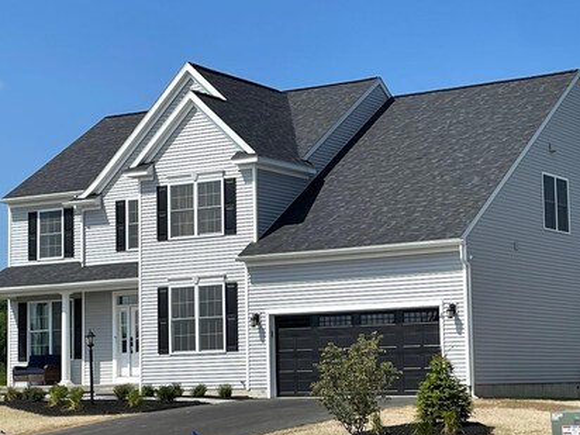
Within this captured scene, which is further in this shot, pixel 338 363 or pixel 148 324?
pixel 148 324

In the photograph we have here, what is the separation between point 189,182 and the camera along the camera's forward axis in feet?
119

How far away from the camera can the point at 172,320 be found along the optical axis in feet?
119

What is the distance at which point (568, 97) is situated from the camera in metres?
37.0

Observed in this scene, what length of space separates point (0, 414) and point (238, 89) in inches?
502

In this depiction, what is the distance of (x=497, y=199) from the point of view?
33.1 metres

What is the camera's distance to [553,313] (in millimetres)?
35114

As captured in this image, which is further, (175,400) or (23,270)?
(23,270)

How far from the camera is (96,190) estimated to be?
4026 cm

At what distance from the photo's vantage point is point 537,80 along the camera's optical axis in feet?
123

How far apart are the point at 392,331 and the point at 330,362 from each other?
8.75 metres

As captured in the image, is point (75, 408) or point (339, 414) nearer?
point (339, 414)

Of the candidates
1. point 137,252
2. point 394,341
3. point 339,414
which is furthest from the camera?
point 137,252

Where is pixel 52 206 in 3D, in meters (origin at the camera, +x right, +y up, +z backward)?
(-7.99, 0.38, -42.38)

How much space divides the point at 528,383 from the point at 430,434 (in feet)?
36.0

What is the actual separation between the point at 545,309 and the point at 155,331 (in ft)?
37.0

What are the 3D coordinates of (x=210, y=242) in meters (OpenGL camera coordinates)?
(-2.28, -0.73, -35.89)

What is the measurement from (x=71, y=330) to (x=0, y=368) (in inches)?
1144

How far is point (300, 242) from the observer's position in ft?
111

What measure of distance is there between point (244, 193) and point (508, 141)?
758 cm

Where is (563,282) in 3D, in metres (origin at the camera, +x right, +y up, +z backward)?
(7.88, -1.86, -35.84)

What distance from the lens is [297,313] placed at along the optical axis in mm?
33825

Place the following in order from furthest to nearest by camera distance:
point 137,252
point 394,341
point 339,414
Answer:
1. point 137,252
2. point 394,341
3. point 339,414
